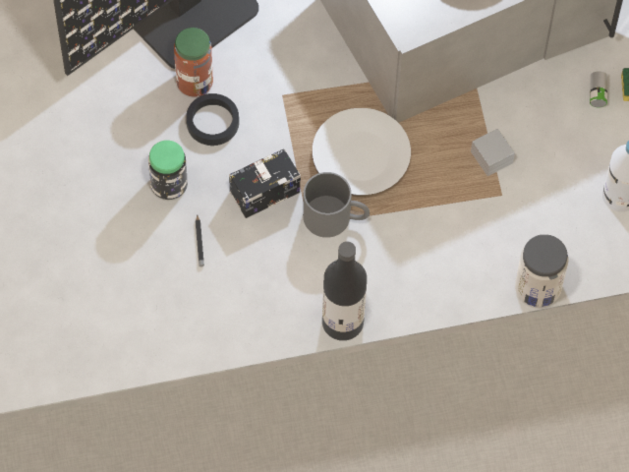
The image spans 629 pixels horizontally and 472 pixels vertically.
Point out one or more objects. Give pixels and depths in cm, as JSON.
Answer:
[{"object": "box", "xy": [264, 183], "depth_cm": 442.5}]

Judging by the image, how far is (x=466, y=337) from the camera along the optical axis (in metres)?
5.185

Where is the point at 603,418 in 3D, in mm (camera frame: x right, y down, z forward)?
(612, 386, 5107)

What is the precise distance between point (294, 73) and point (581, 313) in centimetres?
98.5

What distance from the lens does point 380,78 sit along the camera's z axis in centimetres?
451.5

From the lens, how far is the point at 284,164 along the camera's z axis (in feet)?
14.576

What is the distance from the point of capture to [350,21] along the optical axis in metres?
4.545

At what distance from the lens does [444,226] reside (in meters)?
4.470

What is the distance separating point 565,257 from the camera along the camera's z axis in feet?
14.074

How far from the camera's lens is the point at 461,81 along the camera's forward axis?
4.543 m

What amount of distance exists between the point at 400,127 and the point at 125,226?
21.60 inches

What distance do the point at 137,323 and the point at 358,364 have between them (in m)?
0.890

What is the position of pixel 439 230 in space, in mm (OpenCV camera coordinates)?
(232, -10, 4466)

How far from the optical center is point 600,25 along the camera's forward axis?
4.594 metres

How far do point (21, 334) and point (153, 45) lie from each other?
64.1 cm
